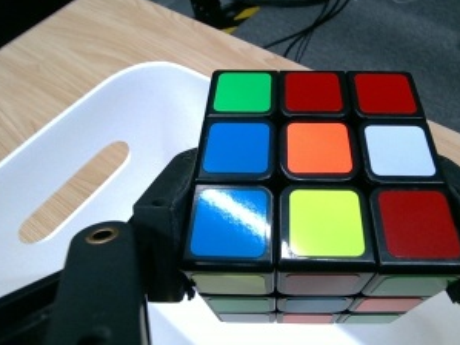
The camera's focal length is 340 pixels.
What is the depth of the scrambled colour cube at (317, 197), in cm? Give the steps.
True size ≈ 6.2 cm
Endpoints: (193, 197), (450, 197)
Size in the image = 450 − 193 = 257 px
Distance from the camera = focal length × true size ÷ size in the image = 340 × 6.2 ÷ 257 = 8.2 cm
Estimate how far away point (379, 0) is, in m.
1.48
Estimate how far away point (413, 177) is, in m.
0.08
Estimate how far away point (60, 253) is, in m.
0.22
